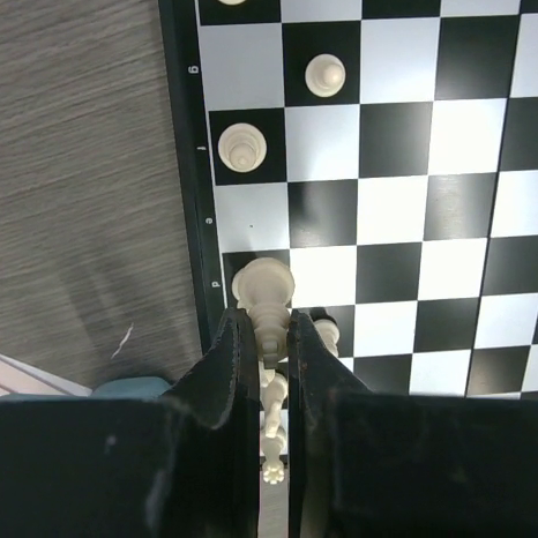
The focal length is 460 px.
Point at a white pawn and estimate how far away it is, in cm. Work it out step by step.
Location: (326, 71)
Endpoints: (305, 75), (344, 75)
Apparent size = 344 - 305 = 39 px
True size ≈ 1.5 cm
Distance from the camera = focal length × true size / apparent size = 460 × 1.5 / 39 = 17.7 cm
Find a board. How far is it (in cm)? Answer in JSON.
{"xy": [449, 203], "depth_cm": 20.8}
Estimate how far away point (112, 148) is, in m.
0.206
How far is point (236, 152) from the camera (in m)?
0.185
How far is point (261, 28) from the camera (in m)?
0.176
